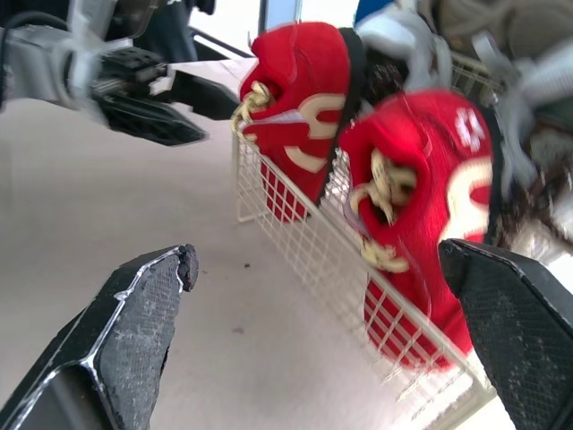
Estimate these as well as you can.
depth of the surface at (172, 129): 251 mm
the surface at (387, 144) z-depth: 143 mm
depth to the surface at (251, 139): 241 mm
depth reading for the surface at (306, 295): 298 mm
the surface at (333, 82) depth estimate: 215 mm
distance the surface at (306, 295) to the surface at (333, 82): 172 mm
